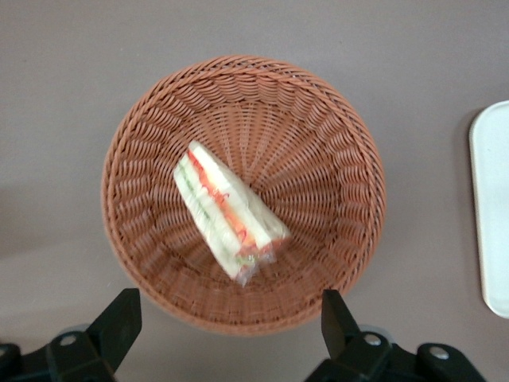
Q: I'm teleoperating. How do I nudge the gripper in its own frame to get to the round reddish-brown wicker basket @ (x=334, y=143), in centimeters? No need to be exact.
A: Right: 10 cm; up: 8 cm; forward: 18 cm.
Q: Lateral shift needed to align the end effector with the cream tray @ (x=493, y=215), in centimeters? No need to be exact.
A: Right: 30 cm.
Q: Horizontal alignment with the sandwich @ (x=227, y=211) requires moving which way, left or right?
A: Left.
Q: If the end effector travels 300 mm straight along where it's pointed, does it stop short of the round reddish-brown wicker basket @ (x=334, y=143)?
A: No.
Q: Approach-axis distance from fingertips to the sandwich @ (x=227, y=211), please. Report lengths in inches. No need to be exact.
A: ~4 in.
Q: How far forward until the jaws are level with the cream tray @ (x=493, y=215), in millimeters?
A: ~205 mm.
